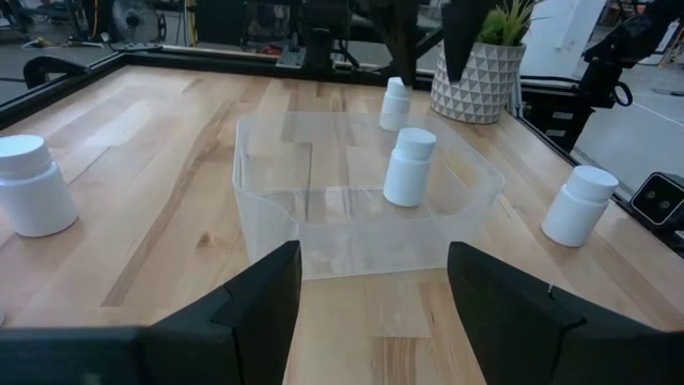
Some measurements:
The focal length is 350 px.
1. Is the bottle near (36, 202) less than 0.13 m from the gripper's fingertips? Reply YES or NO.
NO
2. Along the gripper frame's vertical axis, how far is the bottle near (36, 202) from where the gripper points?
down: 0.037 m
